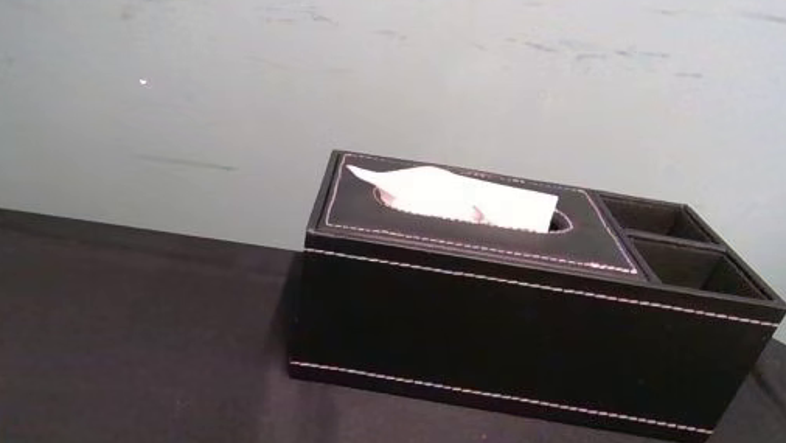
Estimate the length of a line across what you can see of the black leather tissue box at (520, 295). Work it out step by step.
Physical span ~ 23.7 cm
Edge pixels: (301, 260), (770, 337)
Span in the image = sqrt((770 - 301)**2 + (337 - 260)**2) = 475 px
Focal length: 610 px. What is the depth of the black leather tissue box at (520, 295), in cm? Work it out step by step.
Distance = focal length * physical span / span in the image = 610 * 23.7 / 475 = 30.4 cm
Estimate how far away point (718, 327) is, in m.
0.302
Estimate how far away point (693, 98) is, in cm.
62.2
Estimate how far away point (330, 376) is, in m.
0.352
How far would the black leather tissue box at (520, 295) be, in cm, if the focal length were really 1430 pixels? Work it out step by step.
Distance = focal length * physical span / span in the image = 1430 * 23.7 / 475 = 71.3 cm
